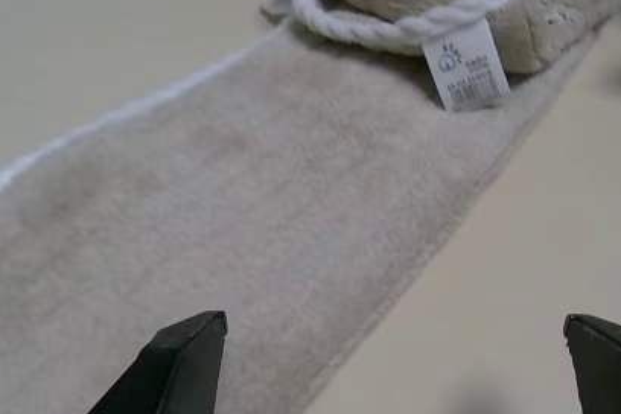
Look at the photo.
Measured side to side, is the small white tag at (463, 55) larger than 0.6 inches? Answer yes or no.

yes

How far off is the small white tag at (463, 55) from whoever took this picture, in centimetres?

23.6

